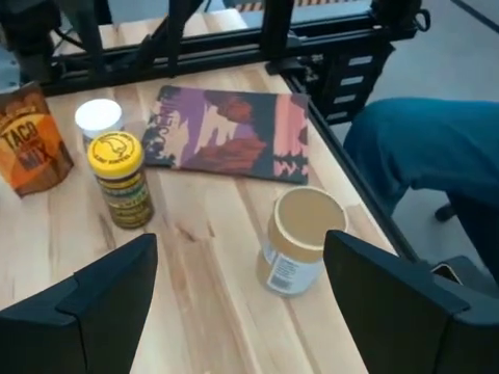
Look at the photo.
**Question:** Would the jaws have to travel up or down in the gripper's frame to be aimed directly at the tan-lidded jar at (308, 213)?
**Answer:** down

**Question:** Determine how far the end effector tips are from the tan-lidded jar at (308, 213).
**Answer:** approximately 17.1 centimeters

